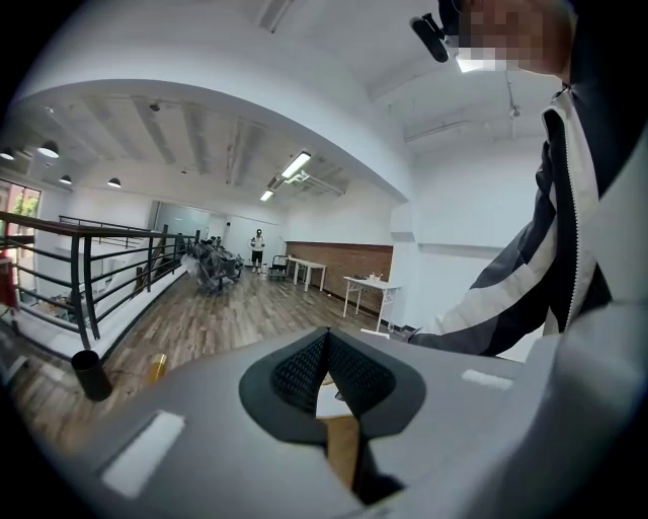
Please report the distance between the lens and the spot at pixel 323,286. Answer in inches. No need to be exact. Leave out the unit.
169
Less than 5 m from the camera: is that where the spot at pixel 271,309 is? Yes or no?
Yes
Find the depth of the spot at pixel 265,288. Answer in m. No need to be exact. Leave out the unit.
3.63
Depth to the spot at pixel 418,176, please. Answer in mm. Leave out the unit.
2222
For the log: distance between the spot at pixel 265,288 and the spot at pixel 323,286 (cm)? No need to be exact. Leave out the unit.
158
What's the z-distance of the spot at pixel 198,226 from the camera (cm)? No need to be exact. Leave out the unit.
515
